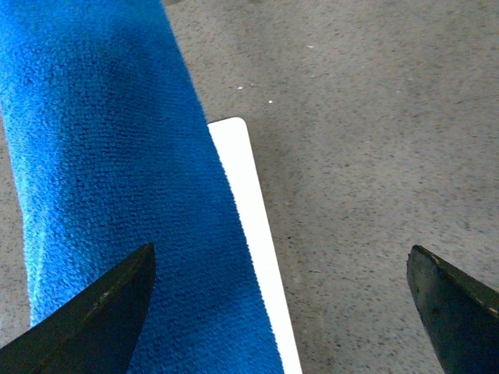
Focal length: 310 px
[INFO] TCP delta to the blue towel @ x=118, y=171: Left 2.3 inches, up 0.6 inches, forward 1.2 inches.
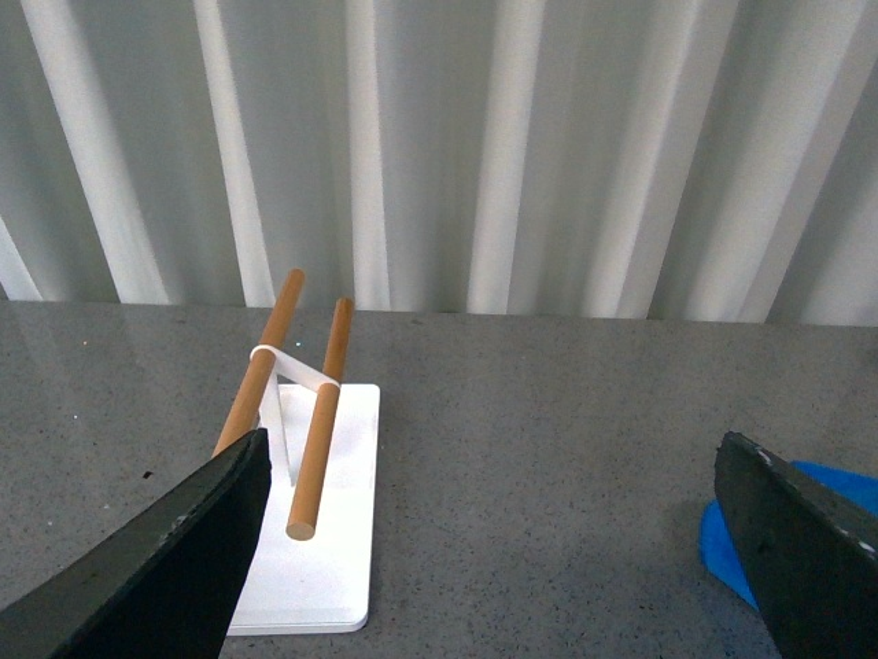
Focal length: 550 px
[INFO] TCP delta to the blue towel @ x=720, y=562: Right 7.4 inches, down 10.0 inches, forward 6.8 inches.
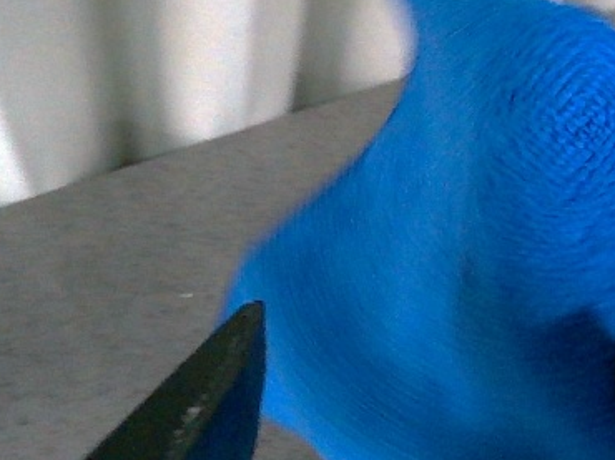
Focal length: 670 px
[INFO] TCP delta to the blue towel @ x=536, y=193: Right 0.7 inches, up 0.7 inches, forward 0.5 inches.
